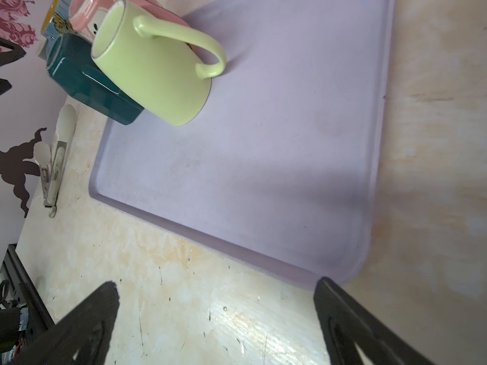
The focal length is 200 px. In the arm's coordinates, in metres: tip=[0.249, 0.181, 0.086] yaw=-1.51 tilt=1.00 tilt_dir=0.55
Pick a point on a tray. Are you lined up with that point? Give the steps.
Tray: at (257, 180)
Where the gripper would land, going straight down: (277, 281)
Error right in the image ~ -0.008 m
Error up in the image ~ 0.074 m
Image right, in the arm's axes = (cos(yaw), sin(yaw)) = (cos(-1.51), sin(-1.51)) = (0.061, -0.998)
Image up, in the arm's axes = (-sin(yaw), cos(yaw)) = (0.998, 0.061)
Move = error right * image right + error up * image up = -0.008 * (0.061, -0.998) + 0.074 * (0.998, 0.061) = (0.073, 0.012) m
New position = tip + move = (0.249, 0.181) + (0.073, 0.012) = (0.322, 0.193) m
Distance to move = sqrt(0.073**2 + 0.012**2) = 0.074 m
Lined up (within 0.02 m)? 0.074 >= 0.02, so no
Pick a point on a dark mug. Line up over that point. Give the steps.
Dark mug: at (72, 70)
Where the gripper would land, going straight down: (277, 281)
Error right in the image ~ -0.194 m
Error up in the image ~ 0.214 m
Image right, in the arm's axes = (cos(yaw), sin(yaw)) = (cos(-1.51), sin(-1.51)) = (0.061, -0.998)
Image up, in the arm's axes = (-sin(yaw), cos(yaw)) = (0.998, 0.061)
Move = error right * image right + error up * image up = -0.194 * (0.061, -0.998) + 0.214 * (0.998, 0.061) = (0.202, 0.207) m
New position = tip + move = (0.249, 0.181) + (0.202, 0.207) = (0.451, 0.388) m
Distance to move = sqrt(0.202**2 + 0.207**2) = 0.289 m
Lined up already (within 0.02 m)? 0.289 >= 0.02, so no
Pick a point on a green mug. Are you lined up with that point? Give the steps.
Green mug: at (141, 53)
Where the gripper would land, going straight down: (277, 281)
Error right in the image ~ -0.072 m
Error up in the image ~ 0.173 m
Image right, in the arm's axes = (cos(yaw), sin(yaw)) = (cos(-1.51), sin(-1.51)) = (0.061, -0.998)
Image up, in the arm's axes = (-sin(yaw), cos(yaw)) = (0.998, 0.061)
Move = error right * image right + error up * image up = -0.072 * (0.061, -0.998) + 0.173 * (0.998, 0.061) = (0.168, 0.082) m
New position = tip + move = (0.249, 0.181) + (0.168, 0.082) = (0.417, 0.263) m
Distance to move = sqrt(0.168**2 + 0.082**2) = 0.187 m
Lined up (within 0.02 m)? 0.187 >= 0.02, so no
